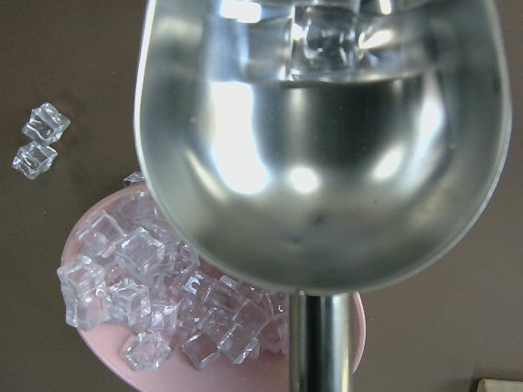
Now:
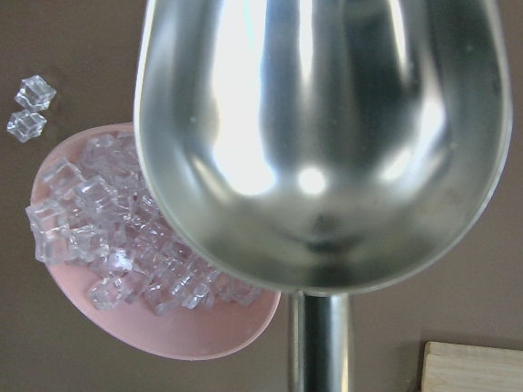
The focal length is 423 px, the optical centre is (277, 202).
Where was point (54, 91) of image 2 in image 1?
[68, 121]
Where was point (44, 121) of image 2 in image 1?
[55, 154]
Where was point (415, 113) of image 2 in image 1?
moved
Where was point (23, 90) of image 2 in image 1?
[31, 121]
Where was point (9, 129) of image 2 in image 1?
[15, 164]
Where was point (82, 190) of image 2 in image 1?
[122, 245]
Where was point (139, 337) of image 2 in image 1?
out of view
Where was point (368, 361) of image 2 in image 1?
out of view
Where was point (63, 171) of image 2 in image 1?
[99, 224]
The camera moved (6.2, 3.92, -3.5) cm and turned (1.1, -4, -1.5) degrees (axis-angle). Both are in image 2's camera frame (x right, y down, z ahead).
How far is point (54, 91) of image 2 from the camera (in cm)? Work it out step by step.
Same point in image 1: (68, 121)
Lens distortion: small
Without the rotation = (68, 121) rotated by (-1.1, 4, 1.5) degrees = (106, 127)
Parallax in x = 106 - 54 = 52 px
Pixels from centre = 106 - 277 = -171 px
Depth = (focal length * move right - pixels from centre * move ahead) / parallax = (423 * 6.2 - (-171) * (-3.5)) / 52 = (2622.6 - 598.5) / 52 = 2024.1 / 52 = 38.9 cm
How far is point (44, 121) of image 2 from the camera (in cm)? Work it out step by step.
Same point in image 1: (55, 154)
Lens distortion: small
Without the rotation = (55, 154) rotated by (-1.1, 4, 1.5) degrees = (93, 158)
Parallax in x = 93 - 44 = 49 px
Pixels from centre = 93 - 277 = -184 px
Depth = (focal length * move right - pixels from centre * move ahead) / parallax = (423 * 6.2 - (-184) * (-3.5)) / 49 = (2622.6 - 644) / 49 = 1978.6 / 49 = 40.4 cm
